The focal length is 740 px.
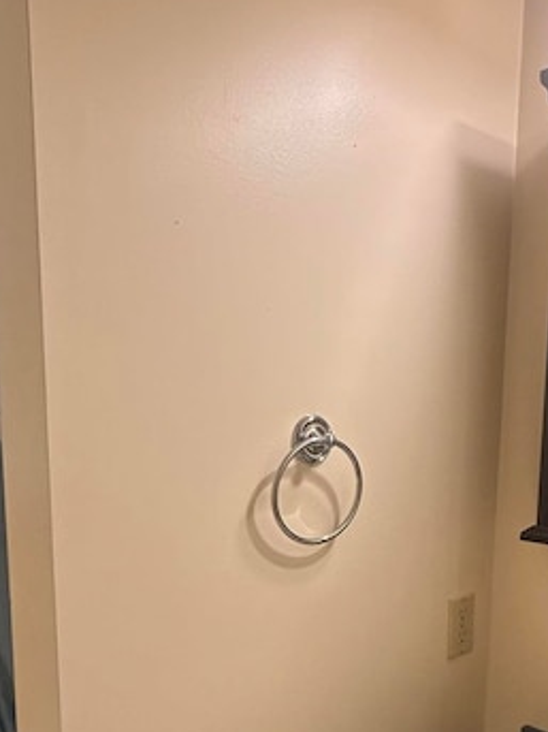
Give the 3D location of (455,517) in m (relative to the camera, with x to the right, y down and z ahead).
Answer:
(0.32, 0.27, 1.27)

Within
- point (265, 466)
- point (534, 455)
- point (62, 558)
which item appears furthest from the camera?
point (534, 455)

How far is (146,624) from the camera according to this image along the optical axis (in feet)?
3.03

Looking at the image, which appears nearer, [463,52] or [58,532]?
[58,532]

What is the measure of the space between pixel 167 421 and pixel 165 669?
1.03 ft

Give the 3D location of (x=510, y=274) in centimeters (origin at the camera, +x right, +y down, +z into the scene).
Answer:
(43, -16, 135)

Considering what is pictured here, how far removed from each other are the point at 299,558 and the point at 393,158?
0.61m

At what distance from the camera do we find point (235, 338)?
102cm

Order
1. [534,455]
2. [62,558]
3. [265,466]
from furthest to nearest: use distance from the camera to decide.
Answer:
[534,455] > [265,466] > [62,558]

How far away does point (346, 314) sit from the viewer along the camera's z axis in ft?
3.70

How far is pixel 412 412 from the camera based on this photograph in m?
1.21

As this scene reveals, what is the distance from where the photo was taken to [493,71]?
1.34 meters

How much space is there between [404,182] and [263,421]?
44cm

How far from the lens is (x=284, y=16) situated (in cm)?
109

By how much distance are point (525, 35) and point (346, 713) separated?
46.6 inches

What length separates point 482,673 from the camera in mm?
1309

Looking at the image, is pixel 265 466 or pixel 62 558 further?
pixel 265 466

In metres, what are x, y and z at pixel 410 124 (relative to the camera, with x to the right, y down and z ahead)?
(0.22, -0.35, 1.22)

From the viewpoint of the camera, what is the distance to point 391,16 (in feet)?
3.98

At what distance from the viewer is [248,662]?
1004 millimetres

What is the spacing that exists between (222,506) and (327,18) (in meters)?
0.67

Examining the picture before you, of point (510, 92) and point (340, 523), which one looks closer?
point (340, 523)

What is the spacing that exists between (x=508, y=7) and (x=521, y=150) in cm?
22
